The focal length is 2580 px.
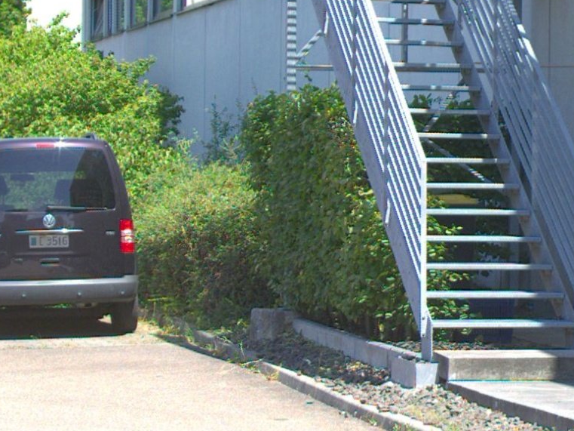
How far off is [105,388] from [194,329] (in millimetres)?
4781

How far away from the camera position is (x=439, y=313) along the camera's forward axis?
1728 cm

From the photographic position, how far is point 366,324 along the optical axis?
825 inches

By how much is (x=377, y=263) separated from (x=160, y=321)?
639 centimetres

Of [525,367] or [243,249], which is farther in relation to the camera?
[243,249]

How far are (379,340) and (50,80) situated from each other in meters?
16.5

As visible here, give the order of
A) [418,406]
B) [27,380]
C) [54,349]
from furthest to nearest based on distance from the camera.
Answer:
[54,349], [27,380], [418,406]

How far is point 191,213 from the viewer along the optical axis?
84.5 feet

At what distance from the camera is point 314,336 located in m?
21.1

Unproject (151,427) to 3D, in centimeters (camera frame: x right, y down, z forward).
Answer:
(-86, 133, 1639)

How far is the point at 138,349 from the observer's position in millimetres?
22450

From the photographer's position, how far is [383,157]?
19157mm

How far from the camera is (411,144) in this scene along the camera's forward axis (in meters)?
18.1

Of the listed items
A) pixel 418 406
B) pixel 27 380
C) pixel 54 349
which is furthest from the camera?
pixel 54 349

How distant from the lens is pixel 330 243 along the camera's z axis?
20.4m

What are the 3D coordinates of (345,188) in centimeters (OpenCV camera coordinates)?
(44, -20, 1961)

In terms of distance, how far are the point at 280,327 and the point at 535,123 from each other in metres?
3.80

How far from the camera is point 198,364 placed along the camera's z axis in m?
20.9

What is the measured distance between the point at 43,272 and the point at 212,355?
2.50 m

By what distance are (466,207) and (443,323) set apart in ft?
3.06

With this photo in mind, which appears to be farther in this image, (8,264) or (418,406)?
(8,264)

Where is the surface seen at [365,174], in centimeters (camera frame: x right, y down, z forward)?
(58, -30, 1920)

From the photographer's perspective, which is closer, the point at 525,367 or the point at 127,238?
the point at 525,367
